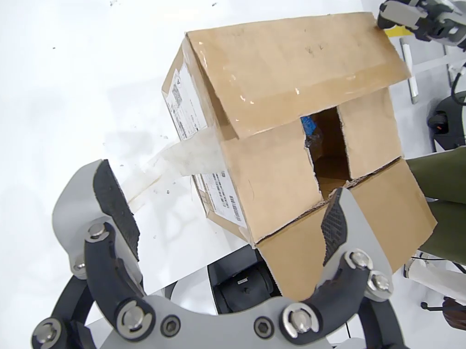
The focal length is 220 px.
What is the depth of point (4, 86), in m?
0.28
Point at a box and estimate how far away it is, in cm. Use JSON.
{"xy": [248, 81], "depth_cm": 23.1}
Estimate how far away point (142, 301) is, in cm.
6.3
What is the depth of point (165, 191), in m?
0.37
